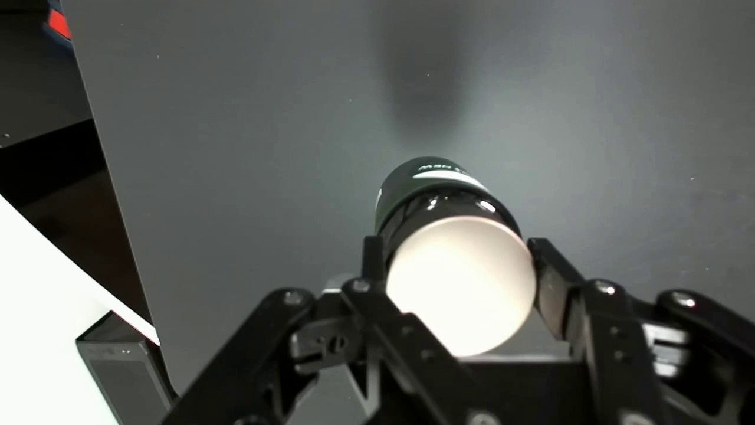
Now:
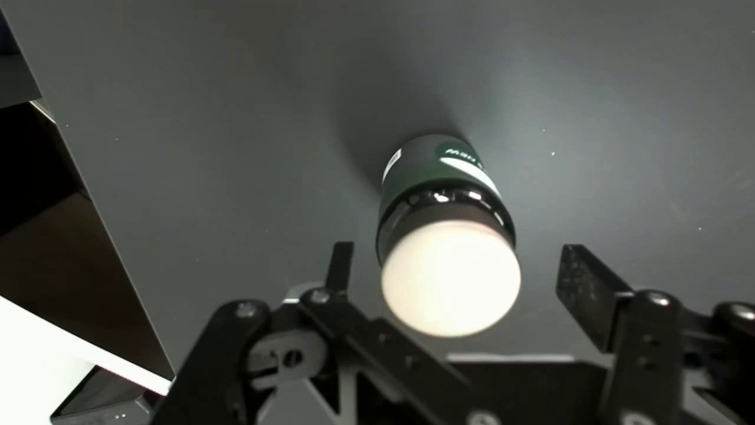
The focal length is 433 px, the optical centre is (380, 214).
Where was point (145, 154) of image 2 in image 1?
[159, 223]
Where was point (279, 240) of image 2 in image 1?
[228, 284]
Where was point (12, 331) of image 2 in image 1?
[58, 272]
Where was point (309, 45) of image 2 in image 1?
[255, 192]
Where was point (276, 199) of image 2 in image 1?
[229, 263]
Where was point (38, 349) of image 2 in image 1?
[74, 288]
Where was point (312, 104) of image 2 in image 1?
[254, 220]
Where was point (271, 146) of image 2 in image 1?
[229, 235]
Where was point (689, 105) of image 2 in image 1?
hidden
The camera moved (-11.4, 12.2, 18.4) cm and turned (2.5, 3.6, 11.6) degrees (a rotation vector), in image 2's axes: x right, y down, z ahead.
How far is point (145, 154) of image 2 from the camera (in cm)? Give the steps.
In image 1: (159, 223)
Lens distortion: small
With the camera's turn undone = (159, 223) rotated by (-2.5, -3.6, -11.6) degrees = (131, 291)
Parallax in y = 291 − 154 = 137 px
Pixels from centre = 291 − 214 = 77 px
Depth = (focal length × move down − pixels from centre × move ahead) ÷ parallax = (433 × 12.2 − 77 × 18.4) ÷ 137 = (5282.6 − 1416.8) ÷ 137 = 3865.8 ÷ 137 = 28.2 cm
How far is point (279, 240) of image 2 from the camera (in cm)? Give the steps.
In image 1: (228, 284)
Lens distortion: small
With the camera's turn undone = (228, 284) rotated by (-2.5, -3.6, -11.6) degrees = (215, 338)
Parallax in y = 338 − 240 = 98 px
Pixels from centre = 338 − 214 = 124 px
Depth = (focal length × move down − pixels from centre × move ahead) ÷ parallax = (433 × 12.2 − 124 × 18.4) ÷ 98 = (5282.6 − 2281.6) ÷ 98 = 3001 ÷ 98 = 30.6 cm
